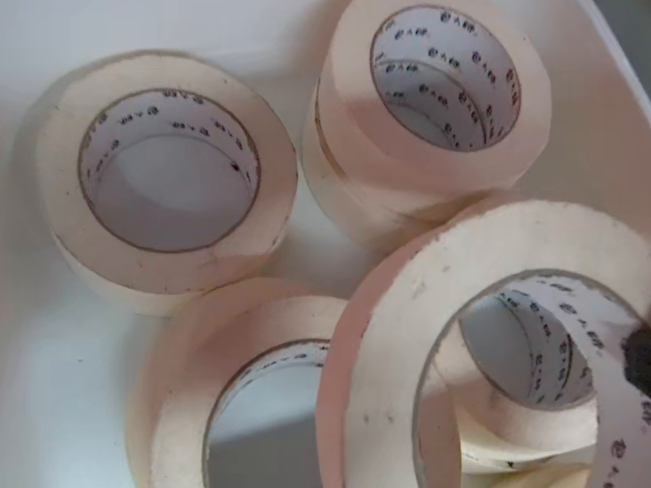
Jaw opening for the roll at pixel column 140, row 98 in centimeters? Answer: It's about 11.4 cm across.
